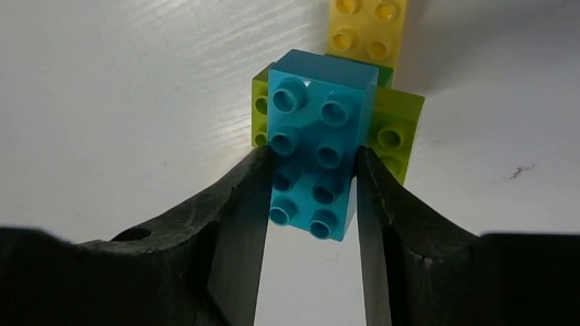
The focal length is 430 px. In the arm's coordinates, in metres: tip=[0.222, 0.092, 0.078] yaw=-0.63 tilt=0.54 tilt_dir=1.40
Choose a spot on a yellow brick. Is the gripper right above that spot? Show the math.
Yellow brick: at (370, 21)
Spot straight below the gripper: (314, 158)
Offset right in the picture ≈ 0.011 m
Offset up in the picture ≈ 0.040 m
Picture right, in the arm's axes = (cos(yaw), sin(yaw)) = (cos(-0.63), sin(-0.63)) = (0.808, -0.589)
Picture up, in the arm's axes = (-sin(yaw), cos(yaw)) = (0.589, 0.808)
Move = offset right * picture right + offset up * picture up = 0.011 * (0.808, -0.589) + 0.040 * (0.589, 0.808) = (0.032, 0.026) m
Target = tip + move = (0.222, 0.092) + (0.032, 0.026) = (0.254, 0.118) m
Distance to move = sqrt(0.032^2 + 0.026^2) = 0.041 m
Lined up (within 0.02 m)? 0.041 >= 0.02, so no
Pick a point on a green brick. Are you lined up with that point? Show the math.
Green brick: at (392, 131)
Spot straight below the gripper: (314, 158)
Offset right in the picture ≈ 0.024 m
Offset up in the picture ≈ 0.005 m
Picture right, in the arm's axes = (cos(yaw), sin(yaw)) = (cos(-0.63), sin(-0.63)) = (0.808, -0.589)
Picture up, in the arm's axes = (-sin(yaw), cos(yaw)) = (0.589, 0.808)
Move = offset right * picture right + offset up * picture up = 0.024 * (0.808, -0.589) + 0.005 * (0.589, 0.808) = (0.022, -0.010) m
Target = tip + move = (0.222, 0.092) + (0.022, -0.010) = (0.244, 0.082) m
Distance to move = sqrt(0.022^2 + (-0.010)^2) = 0.024 m
Lined up (within 0.02 m)? 0.024 >= 0.02, so no
